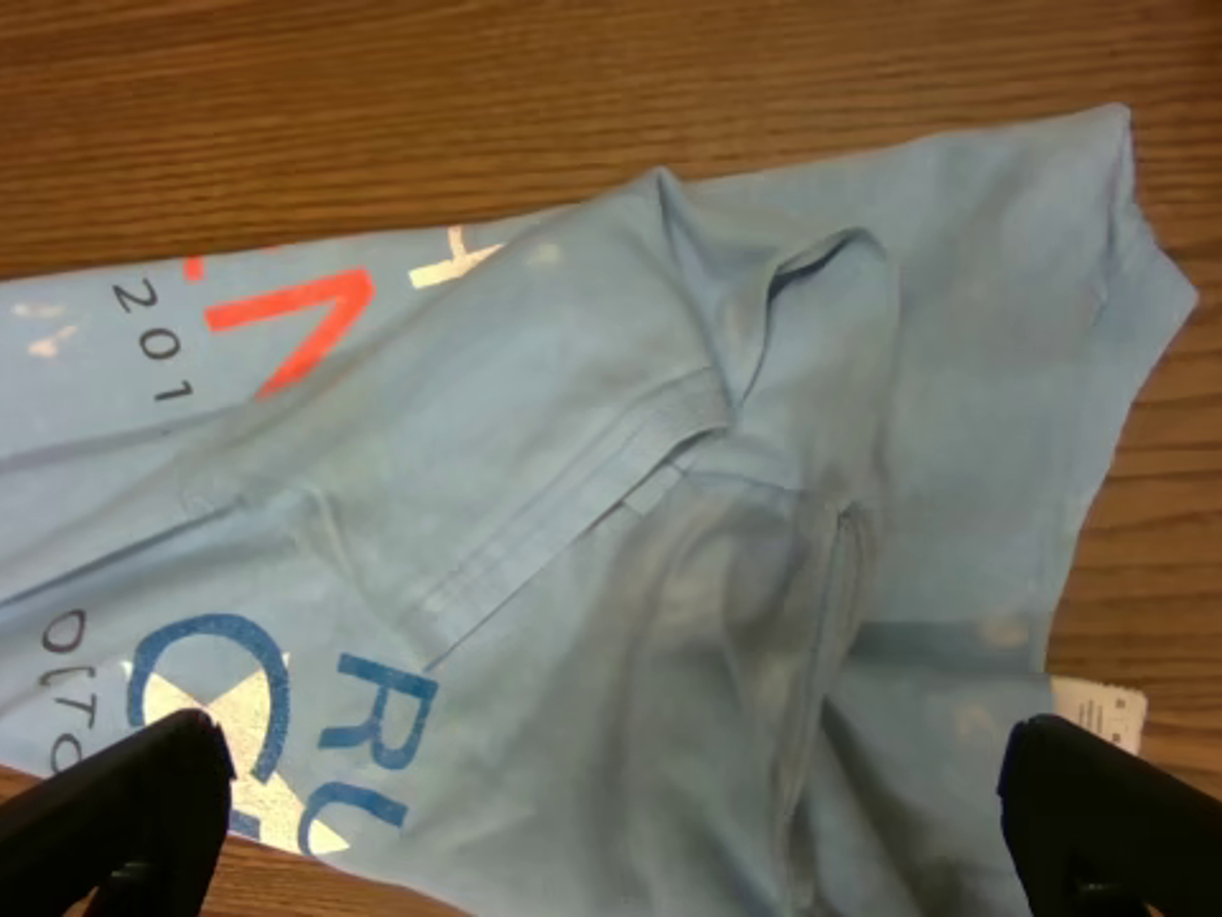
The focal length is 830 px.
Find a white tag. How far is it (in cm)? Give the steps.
Location: (1106, 709)
Opposite edges: (1055, 706), (1142, 723)
Size in the image = √((1142 − 1055)² + (723 − 706)²) = 89 px
Actual size ≈ 2.1 cm
Depth = focal length × actual size / size in the image = 830 × 2.1 / 89 = 19.6 cm
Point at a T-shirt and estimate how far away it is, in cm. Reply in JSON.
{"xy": [566, 500], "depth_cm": 23.5}
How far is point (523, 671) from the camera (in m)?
0.235
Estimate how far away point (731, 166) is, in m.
0.230
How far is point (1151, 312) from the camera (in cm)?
20.7
